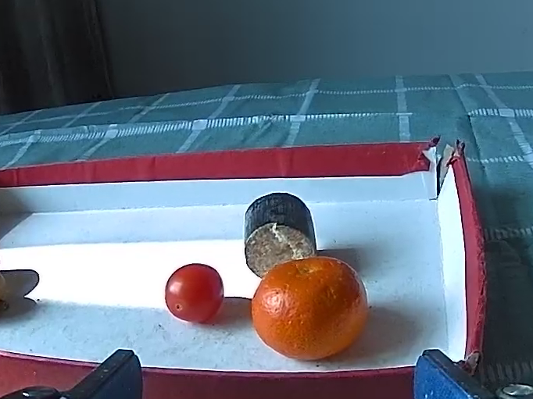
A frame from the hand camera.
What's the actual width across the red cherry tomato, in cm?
I'd estimate 2.6 cm.
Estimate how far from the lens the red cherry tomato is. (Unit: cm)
I'd say 25.2 cm.
